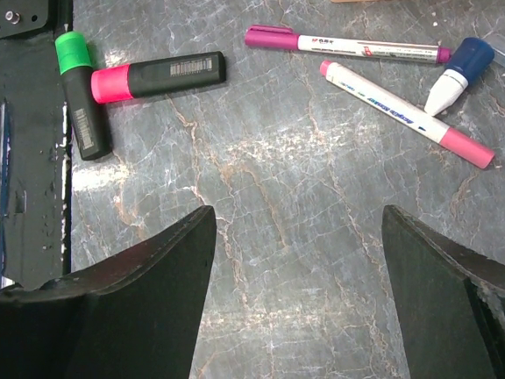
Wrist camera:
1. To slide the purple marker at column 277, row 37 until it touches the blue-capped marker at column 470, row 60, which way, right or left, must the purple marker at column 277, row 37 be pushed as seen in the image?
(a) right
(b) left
a
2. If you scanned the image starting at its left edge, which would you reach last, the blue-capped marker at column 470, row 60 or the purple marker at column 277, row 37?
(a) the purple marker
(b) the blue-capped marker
b
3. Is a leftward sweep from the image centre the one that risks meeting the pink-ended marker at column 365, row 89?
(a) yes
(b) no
b
